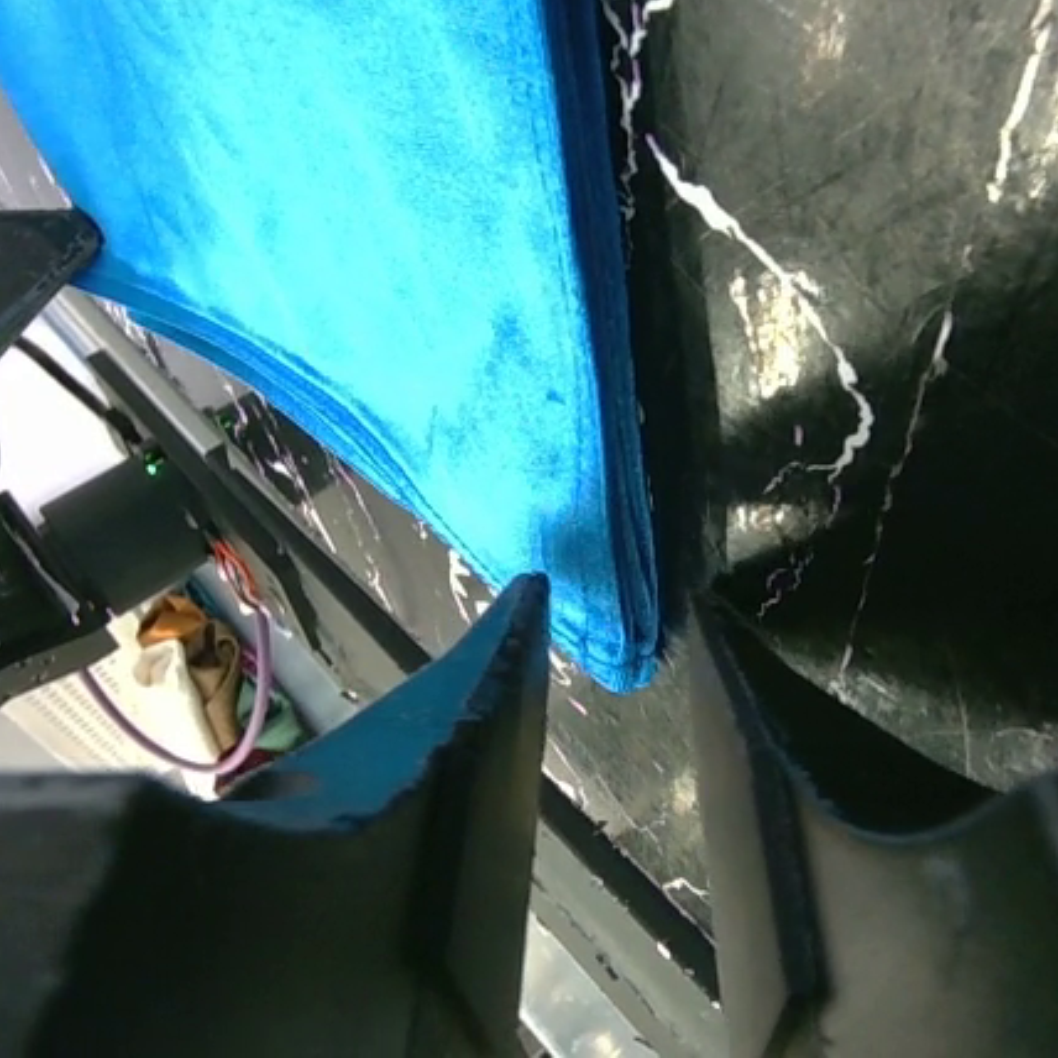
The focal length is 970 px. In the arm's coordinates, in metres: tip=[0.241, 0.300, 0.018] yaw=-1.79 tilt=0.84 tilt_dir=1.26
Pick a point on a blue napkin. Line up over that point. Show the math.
Blue napkin: pixel (310, 87)
Going straight down, the gripper lands at: (617, 595)
Gap right in the picture ≈ -0.069 m
Gap up in the picture ≈ 0.057 m
Picture right, in the arm's axes = (cos(yaw), sin(yaw)) = (cos(-1.79), sin(-1.79)) = (-0.217, -0.976)
Picture up, in the arm's axes = (-sin(yaw), cos(yaw)) = (0.976, -0.217)
Move = gap right × picture right + gap up × picture up = -0.069 × (-0.217, -0.976) + 0.057 × (0.976, -0.217) = (0.071, 0.055) m
Target = tip + move = (0.241, 0.300) + (0.071, 0.055) = (0.312, 0.355) m
Length of the move = √(0.071² + 0.055²) = 0.090 m
Lined up before the move (within 0.02 m)? 0.090 ≥ 0.02, so no
